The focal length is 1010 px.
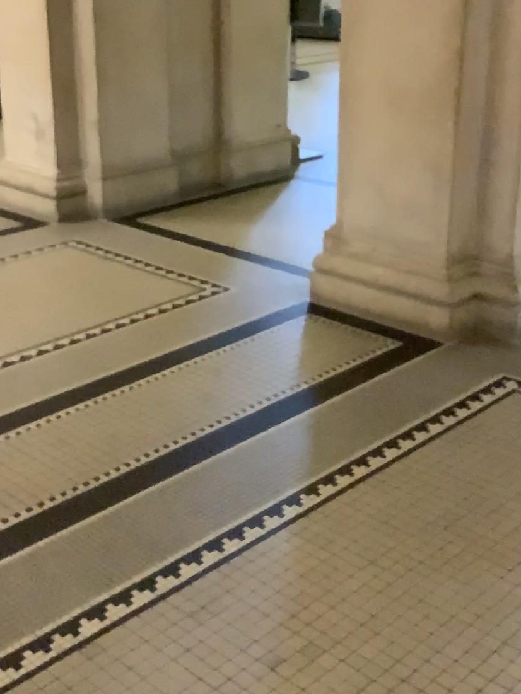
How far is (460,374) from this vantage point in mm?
3778

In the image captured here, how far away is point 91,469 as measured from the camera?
310cm

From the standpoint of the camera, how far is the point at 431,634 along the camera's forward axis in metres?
2.40

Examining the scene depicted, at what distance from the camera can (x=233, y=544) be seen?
272 cm

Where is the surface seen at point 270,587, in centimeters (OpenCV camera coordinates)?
(2, 59, 256)

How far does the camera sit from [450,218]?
4.04m

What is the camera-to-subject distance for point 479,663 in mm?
2315

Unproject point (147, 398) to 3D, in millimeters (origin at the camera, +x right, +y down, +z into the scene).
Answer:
(-396, 180, 3570)

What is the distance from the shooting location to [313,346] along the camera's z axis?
4.03 m

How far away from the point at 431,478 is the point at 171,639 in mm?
1032

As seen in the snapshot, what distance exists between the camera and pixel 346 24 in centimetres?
411

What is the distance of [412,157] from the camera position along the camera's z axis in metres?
4.07

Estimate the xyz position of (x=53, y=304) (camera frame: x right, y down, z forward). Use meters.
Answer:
(-0.91, -0.19, 4.43)
